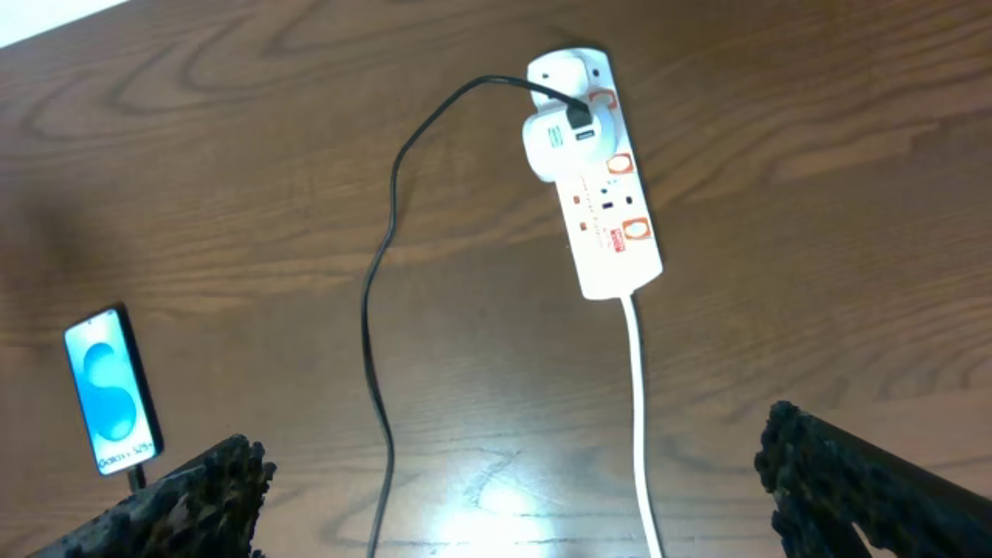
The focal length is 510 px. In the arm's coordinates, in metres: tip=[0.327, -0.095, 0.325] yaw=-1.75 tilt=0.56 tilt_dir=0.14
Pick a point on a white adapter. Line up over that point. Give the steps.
White adapter: pixel (580, 157)
Spot straight below the gripper: (568, 357)
Error right in the image ≈ 0.012 m
Error up in the image ≈ 0.152 m
Image right, in the arm's axes = (cos(yaw), sin(yaw)) = (cos(-1.75), sin(-1.75)) = (-0.178, -0.984)
Image up, in the arm's axes = (-sin(yaw), cos(yaw)) = (0.984, -0.178)
Move = error right · image right + error up · image up = 0.012 · (-0.178, -0.984) + 0.152 · (0.984, -0.178) = (0.147, -0.039) m
New position = tip + move = (0.327, -0.095) + (0.147, -0.039) = (0.474, -0.134) m
Length of the move = √(0.147² + (-0.039)²) = 0.152 m
Lined up already (within 0.02 m)? 0.152 ≥ 0.02, so no
